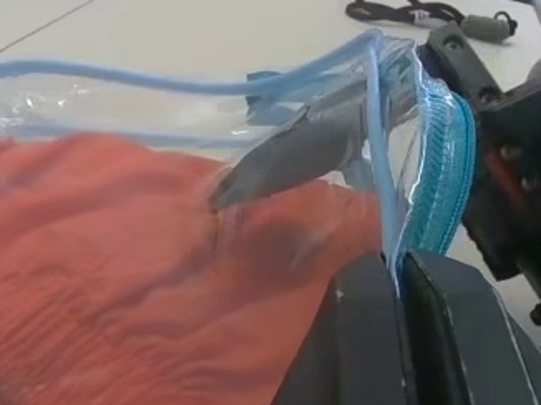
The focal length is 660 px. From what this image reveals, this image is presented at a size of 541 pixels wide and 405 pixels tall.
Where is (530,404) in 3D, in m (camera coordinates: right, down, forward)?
(0.025, 0.020, 0.061)

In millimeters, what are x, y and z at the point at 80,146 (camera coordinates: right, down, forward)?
(-54, -16, 192)

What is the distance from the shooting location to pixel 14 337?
5.40 inches

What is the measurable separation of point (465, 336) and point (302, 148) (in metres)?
0.094

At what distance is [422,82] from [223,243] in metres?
0.060

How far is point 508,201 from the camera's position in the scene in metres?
0.160

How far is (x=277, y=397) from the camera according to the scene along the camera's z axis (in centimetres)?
6.8

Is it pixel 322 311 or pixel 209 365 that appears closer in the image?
pixel 322 311

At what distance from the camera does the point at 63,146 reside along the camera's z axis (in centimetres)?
19.2

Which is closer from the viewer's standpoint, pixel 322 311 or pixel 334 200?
pixel 322 311

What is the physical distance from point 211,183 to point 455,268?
10.1cm

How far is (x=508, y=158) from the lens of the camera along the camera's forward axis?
15.4cm

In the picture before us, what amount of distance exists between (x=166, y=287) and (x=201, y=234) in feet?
0.057

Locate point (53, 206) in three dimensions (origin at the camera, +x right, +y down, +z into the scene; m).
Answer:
(-0.054, 0.001, 0.171)

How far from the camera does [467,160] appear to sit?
0.113m

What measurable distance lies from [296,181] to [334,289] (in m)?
0.076

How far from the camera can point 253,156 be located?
0.588 feet

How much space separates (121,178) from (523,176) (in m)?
0.103

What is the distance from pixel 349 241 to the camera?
13.6 centimetres

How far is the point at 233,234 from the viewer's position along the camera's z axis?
155mm

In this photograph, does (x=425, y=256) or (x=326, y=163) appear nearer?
(x=425, y=256)
